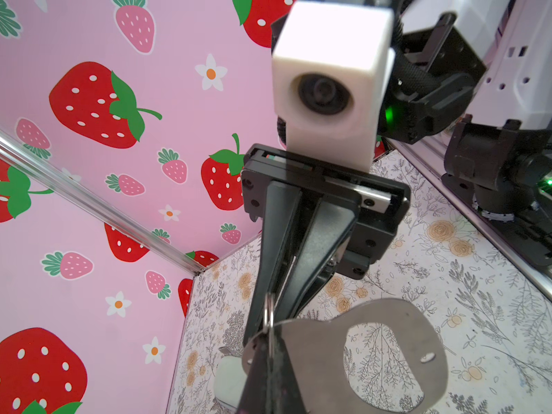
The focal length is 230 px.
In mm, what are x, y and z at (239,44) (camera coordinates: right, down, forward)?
(-73, -301, 475)

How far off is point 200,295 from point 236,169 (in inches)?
15.05

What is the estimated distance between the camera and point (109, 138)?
0.557 meters

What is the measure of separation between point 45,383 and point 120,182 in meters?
0.428

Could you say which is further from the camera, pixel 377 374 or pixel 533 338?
pixel 377 374

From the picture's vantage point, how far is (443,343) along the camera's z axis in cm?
30.5

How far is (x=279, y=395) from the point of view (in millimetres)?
63

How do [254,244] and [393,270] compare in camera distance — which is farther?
[254,244]

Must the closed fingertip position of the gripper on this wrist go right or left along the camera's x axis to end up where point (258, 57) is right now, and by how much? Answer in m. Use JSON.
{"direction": "left", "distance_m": 0.034}

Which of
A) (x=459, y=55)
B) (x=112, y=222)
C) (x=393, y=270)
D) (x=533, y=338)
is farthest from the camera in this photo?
(x=112, y=222)

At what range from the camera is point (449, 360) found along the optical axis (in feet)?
0.952

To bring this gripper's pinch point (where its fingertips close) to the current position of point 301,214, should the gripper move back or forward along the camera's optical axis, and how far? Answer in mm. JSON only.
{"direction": "forward", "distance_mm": 47}

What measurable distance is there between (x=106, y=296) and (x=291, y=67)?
0.702 metres

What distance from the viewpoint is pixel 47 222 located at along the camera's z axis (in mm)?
545

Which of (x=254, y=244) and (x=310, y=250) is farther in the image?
(x=254, y=244)

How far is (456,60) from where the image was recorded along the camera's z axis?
19.0cm

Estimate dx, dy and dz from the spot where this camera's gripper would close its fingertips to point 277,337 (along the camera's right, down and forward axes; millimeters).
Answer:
(3, -5, 0)

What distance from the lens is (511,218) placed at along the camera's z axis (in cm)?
32.9

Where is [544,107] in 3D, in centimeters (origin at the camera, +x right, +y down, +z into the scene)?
(27.6, -9.5, 24.8)

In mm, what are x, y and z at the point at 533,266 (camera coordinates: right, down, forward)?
(324, 70, 293)

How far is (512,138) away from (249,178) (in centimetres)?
29.9

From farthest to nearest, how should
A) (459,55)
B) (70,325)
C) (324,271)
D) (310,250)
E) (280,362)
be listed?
(70,325), (459,55), (324,271), (310,250), (280,362)

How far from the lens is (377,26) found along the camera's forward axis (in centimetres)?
6.6

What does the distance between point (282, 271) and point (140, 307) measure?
66.5 centimetres

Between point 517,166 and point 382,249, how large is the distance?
9.89 inches

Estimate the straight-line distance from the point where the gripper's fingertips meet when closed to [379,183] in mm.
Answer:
101

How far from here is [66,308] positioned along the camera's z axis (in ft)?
1.610
